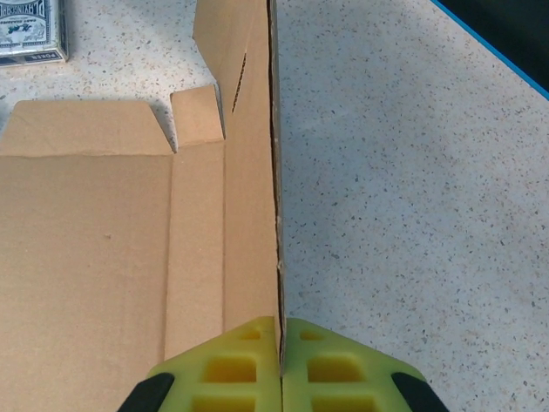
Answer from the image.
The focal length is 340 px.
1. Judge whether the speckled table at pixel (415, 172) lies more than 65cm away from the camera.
no
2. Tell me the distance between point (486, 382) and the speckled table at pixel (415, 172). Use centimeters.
around 18.9cm
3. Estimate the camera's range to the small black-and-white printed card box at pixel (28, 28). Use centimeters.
around 31.3cm
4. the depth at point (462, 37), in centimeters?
around 36.6cm
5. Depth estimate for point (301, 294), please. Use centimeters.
around 28.5cm
